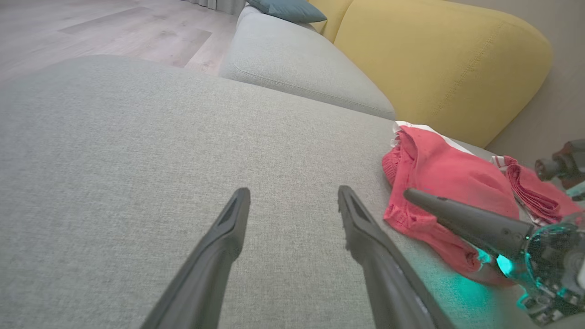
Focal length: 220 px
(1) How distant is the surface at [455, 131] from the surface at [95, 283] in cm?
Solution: 86.3
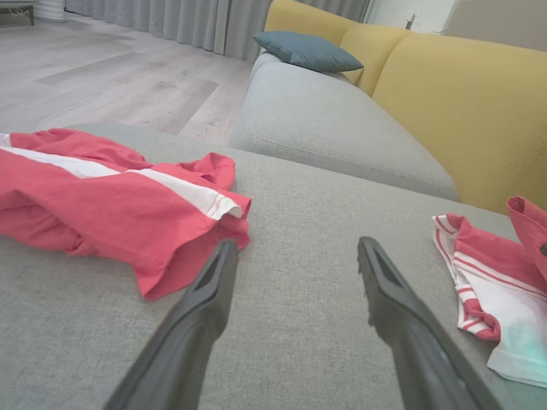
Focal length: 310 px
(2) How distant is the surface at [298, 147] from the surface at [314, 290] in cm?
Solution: 44.9
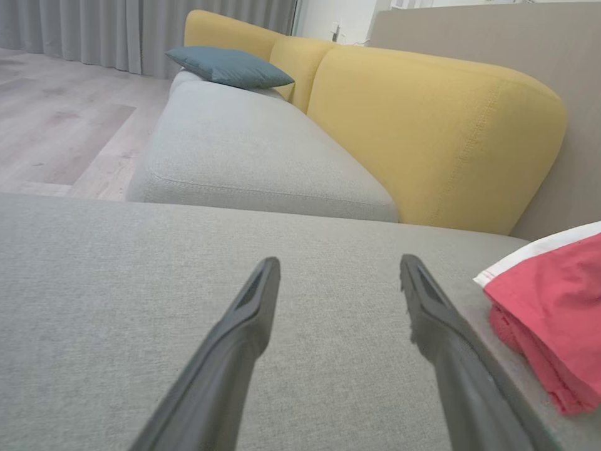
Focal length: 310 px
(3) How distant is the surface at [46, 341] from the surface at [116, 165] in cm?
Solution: 129.7
